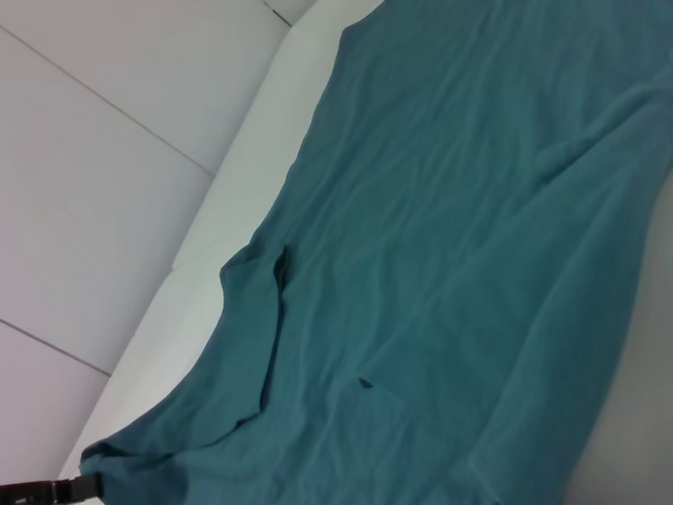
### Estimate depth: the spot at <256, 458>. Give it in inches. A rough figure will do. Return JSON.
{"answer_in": 17}

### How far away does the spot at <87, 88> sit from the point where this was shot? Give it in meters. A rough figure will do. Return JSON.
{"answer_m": 1.02}

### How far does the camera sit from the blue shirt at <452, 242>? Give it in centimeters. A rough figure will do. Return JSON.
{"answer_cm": 38}

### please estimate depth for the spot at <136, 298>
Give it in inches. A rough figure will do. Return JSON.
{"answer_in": 40}

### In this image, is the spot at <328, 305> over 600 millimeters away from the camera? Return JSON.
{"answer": false}

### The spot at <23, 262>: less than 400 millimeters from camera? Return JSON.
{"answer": false}

